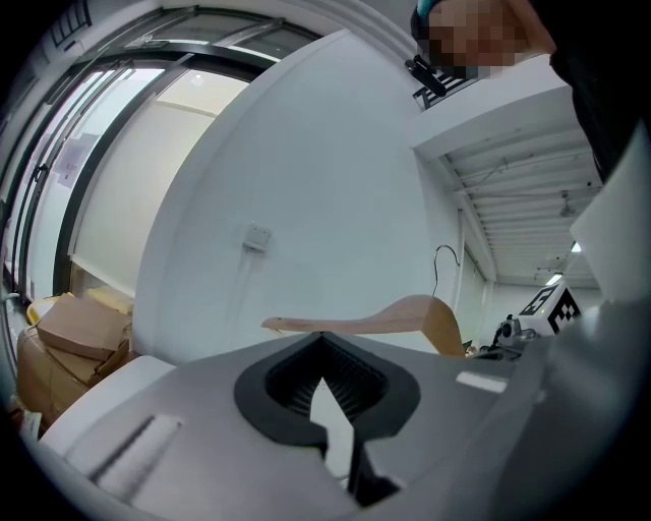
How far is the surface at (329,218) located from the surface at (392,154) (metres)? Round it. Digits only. 0.77
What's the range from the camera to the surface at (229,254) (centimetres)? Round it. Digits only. 49
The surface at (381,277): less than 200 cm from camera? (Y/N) Y
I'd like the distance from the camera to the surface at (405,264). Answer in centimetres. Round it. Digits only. 92
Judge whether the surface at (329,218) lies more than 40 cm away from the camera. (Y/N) Y
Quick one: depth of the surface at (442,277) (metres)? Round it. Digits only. 1.24
